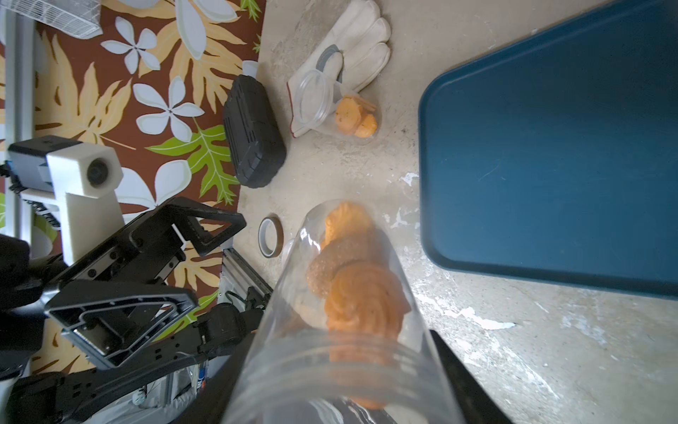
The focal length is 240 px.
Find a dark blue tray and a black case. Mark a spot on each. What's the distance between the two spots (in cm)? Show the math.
Dark blue tray: at (551, 147), depth ≈ 22.6 cm
Black case: at (255, 136), depth ≈ 50.5 cm
Gap across the image ≈ 38.8 cm
Depth gap = 50.5 − 22.6 = 27.9 cm
Total distance = √(gap across the image² + depth gap²) = √(38.8² + 27.9²) = 47.8 cm
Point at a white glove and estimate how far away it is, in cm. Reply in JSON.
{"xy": [352, 44], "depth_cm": 39.5}
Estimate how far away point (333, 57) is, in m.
0.414
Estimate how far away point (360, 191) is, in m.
0.391
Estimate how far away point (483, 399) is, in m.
0.062
